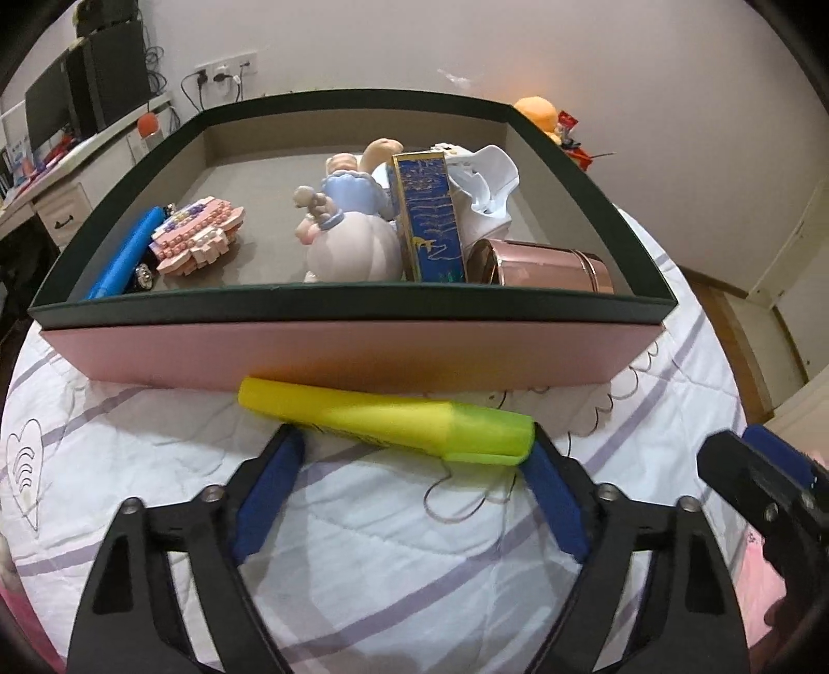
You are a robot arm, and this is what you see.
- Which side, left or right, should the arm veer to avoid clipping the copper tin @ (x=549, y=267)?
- Left.
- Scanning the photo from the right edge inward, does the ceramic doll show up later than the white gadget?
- Yes.
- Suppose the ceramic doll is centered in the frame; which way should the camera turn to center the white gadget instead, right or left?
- Right.
